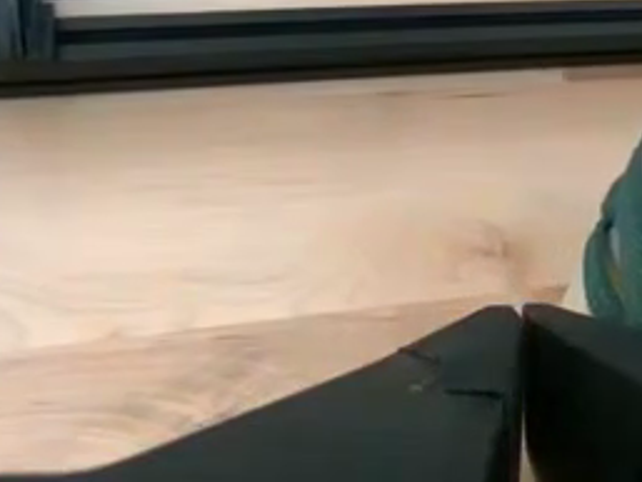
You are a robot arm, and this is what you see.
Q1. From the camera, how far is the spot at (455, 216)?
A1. 29.0 centimeters, roughly.

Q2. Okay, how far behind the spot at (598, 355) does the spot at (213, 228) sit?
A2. 20.6 centimeters.

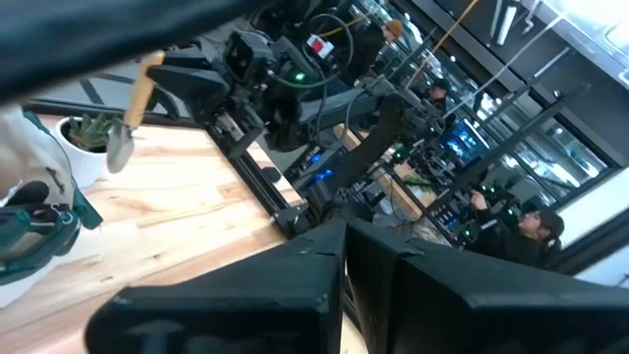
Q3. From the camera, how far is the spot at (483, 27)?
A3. 372.5 centimeters, roughly.

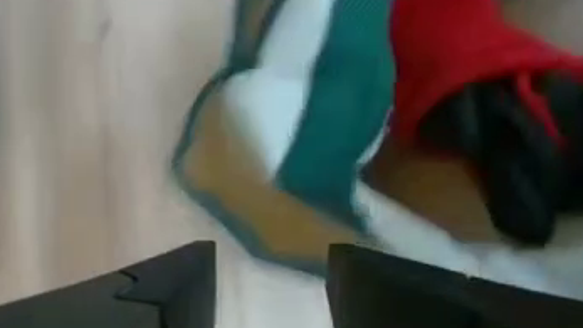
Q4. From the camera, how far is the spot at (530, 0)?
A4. 23.7 centimeters, roughly.

